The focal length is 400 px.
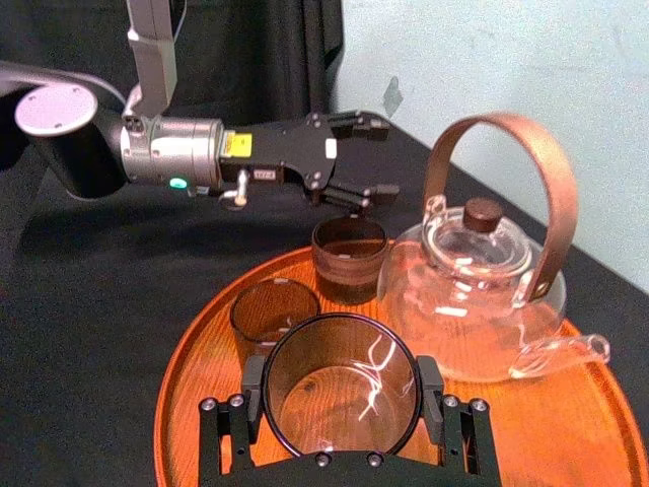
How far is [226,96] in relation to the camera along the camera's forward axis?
38.22 inches

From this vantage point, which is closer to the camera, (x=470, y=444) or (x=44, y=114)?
(x=470, y=444)

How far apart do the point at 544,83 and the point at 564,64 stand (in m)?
0.031

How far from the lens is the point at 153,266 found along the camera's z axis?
0.435 metres

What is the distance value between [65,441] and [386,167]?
51.0cm

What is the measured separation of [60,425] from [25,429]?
0.024 m

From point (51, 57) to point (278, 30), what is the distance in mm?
488

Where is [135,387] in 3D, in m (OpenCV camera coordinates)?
(-0.151, 0.109, 0.313)

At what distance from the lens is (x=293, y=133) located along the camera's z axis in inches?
14.06

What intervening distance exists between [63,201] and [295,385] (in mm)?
527

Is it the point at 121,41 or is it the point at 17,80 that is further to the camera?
the point at 121,41

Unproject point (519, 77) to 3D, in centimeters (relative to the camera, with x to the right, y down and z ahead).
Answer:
(23.3, -20.8, 47.7)

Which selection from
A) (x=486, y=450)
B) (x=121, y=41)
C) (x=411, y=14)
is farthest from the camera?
(x=121, y=41)

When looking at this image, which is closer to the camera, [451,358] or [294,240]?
[451,358]

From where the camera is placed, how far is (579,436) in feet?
0.882

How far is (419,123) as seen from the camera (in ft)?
2.308

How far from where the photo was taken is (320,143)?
351 millimetres

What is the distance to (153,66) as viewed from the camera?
253 millimetres

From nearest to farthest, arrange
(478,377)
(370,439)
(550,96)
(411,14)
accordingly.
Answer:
1. (370,439)
2. (478,377)
3. (550,96)
4. (411,14)

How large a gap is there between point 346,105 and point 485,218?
30.57 inches

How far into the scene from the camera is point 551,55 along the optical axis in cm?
43.1

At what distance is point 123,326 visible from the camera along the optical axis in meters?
0.366

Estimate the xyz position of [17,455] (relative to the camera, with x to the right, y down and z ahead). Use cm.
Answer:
(-21.2, 14.1, 27.3)
